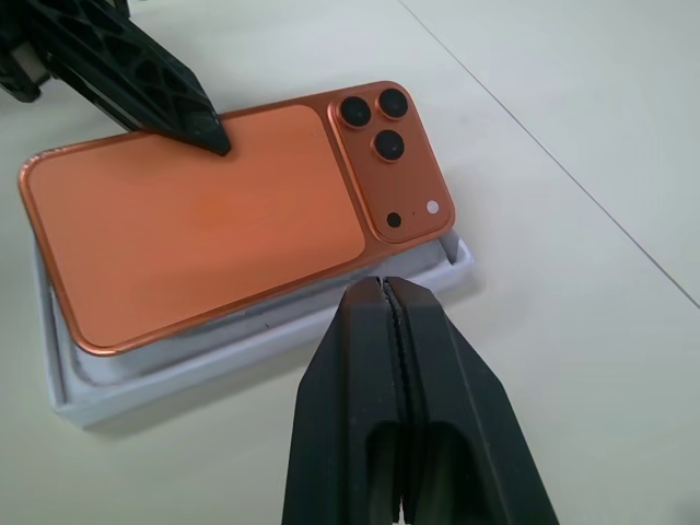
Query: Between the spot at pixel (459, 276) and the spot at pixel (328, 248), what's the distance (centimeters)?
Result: Roughly 7.7 centimeters.
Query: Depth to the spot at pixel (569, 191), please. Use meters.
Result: Roughly 0.265 meters.
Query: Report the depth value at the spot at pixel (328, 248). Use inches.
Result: Roughly 6.9 inches.
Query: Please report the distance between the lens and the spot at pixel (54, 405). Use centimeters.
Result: Roughly 15.2 centimeters.
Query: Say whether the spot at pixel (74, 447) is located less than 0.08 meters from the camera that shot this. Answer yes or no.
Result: No.
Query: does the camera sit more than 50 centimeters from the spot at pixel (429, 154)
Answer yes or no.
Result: No.
